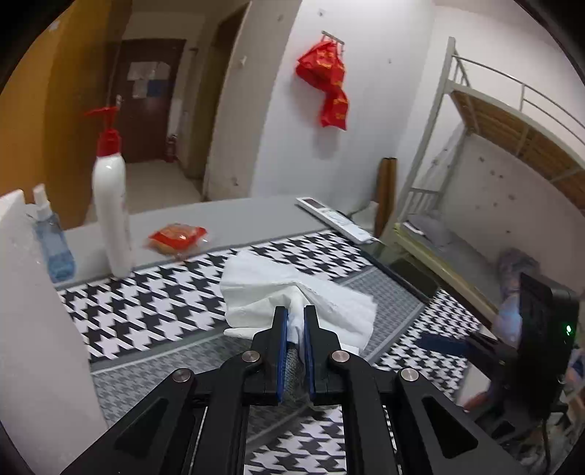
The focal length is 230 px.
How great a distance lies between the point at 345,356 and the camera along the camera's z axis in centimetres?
7.8

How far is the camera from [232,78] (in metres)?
1.301

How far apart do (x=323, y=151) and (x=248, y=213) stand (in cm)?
127.1

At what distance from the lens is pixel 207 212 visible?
0.392m

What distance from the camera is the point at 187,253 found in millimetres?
288

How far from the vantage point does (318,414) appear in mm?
161

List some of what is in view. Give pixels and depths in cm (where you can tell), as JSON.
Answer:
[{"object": "bunk bed", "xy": [497, 124]}, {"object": "small blue spray bottle", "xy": [51, 238]}, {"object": "grey sock", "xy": [294, 369], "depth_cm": 10.6}, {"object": "red snack packet", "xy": [177, 238], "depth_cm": 27.7}, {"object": "white tissue", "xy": [292, 292], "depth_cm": 13.1}]

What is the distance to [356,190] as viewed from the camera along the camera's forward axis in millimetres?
1994

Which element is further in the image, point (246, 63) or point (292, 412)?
point (246, 63)

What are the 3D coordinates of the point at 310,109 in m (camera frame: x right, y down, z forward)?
(0.103, -0.907, 1.198)

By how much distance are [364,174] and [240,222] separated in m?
1.843

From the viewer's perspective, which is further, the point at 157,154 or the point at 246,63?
the point at 157,154

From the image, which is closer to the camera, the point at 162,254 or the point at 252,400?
the point at 252,400

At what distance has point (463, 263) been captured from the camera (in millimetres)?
1192

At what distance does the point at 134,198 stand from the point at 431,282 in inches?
96.28

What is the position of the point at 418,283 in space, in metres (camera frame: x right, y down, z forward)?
(0.217, 0.051, 0.348)

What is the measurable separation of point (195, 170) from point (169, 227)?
254.2 centimetres

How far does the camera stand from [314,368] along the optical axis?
74mm
